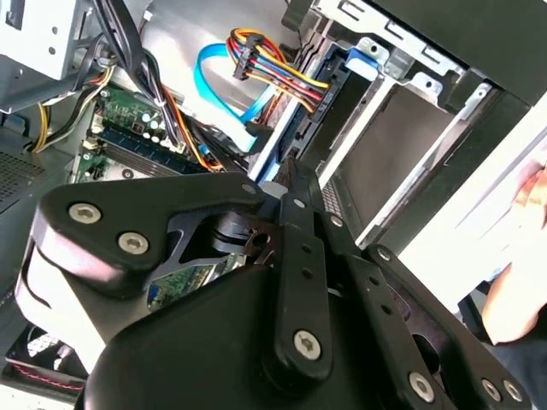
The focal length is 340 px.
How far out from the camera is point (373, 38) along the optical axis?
0.168 meters

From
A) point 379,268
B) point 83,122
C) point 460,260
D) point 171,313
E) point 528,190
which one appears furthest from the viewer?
point 460,260

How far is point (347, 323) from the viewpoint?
0.085 m

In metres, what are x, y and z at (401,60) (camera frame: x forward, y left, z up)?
(0.177, -0.068, 0.075)

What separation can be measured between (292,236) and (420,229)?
13.6 centimetres

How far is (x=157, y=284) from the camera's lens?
442mm

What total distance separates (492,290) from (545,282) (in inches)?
4.68

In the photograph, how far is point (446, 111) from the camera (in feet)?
0.574

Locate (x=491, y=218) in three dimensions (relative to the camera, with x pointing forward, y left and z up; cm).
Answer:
(40.5, -26.4, -1.8)

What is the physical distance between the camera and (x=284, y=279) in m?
0.078

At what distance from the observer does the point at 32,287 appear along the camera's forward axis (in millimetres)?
75

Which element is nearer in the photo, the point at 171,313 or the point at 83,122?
the point at 171,313

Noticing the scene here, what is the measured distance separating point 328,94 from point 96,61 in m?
0.211

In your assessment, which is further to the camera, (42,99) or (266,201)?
(42,99)

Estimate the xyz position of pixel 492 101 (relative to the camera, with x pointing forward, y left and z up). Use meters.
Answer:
(0.169, -0.111, 0.051)

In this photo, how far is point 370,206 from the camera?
271 millimetres

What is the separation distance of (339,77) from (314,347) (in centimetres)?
15.4

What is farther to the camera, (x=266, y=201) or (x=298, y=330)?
(x=266, y=201)

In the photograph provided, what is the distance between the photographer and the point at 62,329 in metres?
0.071

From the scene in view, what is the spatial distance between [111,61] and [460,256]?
17.70 inches

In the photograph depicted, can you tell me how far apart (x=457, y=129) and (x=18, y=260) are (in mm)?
399

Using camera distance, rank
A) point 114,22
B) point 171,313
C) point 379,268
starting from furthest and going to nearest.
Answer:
point 114,22 → point 379,268 → point 171,313

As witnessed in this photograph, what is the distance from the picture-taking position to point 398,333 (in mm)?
78
